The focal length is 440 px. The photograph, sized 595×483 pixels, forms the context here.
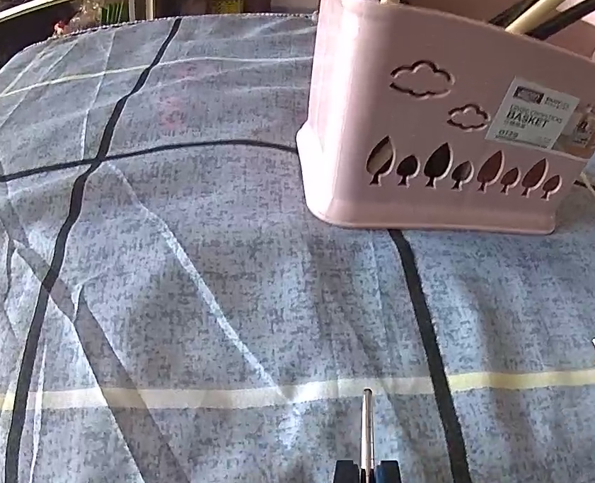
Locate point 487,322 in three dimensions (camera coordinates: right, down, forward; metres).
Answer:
(0.080, 0.032, 0.171)

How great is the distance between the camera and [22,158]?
249 millimetres

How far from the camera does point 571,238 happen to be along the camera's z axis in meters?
0.220

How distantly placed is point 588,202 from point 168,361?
0.278 m

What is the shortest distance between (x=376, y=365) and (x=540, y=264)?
11.3 centimetres

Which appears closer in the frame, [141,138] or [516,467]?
[516,467]

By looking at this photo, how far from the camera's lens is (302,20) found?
17.91 inches

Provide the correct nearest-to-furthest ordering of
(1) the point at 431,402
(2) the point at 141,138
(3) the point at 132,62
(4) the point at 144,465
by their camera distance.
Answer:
(4) the point at 144,465 → (1) the point at 431,402 → (2) the point at 141,138 → (3) the point at 132,62

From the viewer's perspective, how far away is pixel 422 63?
158mm

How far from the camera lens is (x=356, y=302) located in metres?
0.176

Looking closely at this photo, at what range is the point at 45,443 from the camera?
12.5 cm

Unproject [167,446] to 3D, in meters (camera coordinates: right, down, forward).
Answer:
(-0.046, 0.064, 0.128)

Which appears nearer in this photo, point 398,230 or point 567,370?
point 567,370

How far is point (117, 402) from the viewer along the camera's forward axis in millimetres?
139

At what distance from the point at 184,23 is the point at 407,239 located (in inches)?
15.30

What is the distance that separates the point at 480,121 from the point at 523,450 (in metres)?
0.140

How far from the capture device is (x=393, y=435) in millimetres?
135

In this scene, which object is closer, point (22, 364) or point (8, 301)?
point (22, 364)

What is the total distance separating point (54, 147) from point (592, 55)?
324mm

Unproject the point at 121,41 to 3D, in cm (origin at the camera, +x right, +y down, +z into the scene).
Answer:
(-19.2, -22.6, 40.9)

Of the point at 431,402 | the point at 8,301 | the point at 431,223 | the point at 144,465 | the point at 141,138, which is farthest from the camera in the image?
the point at 141,138

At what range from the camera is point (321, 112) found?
209mm

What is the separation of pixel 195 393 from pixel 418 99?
14.2 centimetres
